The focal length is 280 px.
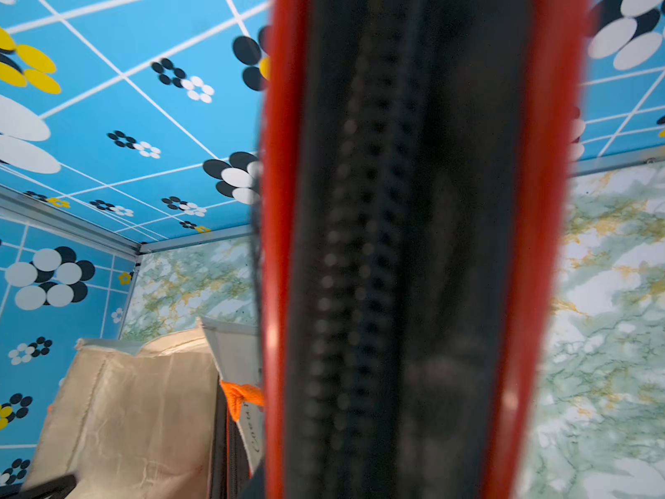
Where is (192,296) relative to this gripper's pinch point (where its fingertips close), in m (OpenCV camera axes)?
(-0.310, 0.048, 0.526)

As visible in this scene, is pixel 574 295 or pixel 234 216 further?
pixel 234 216

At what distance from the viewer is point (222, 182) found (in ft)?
1.76

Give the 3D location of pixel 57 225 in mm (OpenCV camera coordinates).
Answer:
(-599, -50, 616)

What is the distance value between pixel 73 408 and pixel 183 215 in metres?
0.41

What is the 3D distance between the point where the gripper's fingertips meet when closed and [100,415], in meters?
0.37

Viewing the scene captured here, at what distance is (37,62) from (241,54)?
242mm

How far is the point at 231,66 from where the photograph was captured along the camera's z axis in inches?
13.40

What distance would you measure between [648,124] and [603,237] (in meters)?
0.17

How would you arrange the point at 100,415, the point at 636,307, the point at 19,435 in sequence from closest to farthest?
the point at 100,415 < the point at 636,307 < the point at 19,435

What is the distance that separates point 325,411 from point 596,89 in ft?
1.72

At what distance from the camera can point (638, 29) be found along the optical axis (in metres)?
0.30

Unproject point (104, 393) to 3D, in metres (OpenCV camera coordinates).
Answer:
(-0.262, 0.154, 0.326)

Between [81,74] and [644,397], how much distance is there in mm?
792

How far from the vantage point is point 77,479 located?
301 millimetres

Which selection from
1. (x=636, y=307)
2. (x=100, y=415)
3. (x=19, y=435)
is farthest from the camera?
(x=19, y=435)

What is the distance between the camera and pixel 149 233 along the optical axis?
71.0 cm

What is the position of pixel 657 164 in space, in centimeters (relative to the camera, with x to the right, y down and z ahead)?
(51.7, -12.7, 43.2)

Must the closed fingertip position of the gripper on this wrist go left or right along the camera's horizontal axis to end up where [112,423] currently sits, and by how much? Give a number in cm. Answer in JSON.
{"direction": "left", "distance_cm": 26.2}

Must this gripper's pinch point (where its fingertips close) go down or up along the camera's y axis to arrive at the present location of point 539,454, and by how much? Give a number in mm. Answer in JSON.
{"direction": "down", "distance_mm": 195}

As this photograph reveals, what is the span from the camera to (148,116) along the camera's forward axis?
402 mm

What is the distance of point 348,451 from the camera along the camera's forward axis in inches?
2.07

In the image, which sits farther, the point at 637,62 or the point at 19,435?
the point at 19,435

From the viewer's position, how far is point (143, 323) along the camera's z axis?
64.0cm

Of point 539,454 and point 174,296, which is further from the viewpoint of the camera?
point 174,296

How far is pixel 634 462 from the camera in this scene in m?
0.33

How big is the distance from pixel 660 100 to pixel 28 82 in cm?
83.9
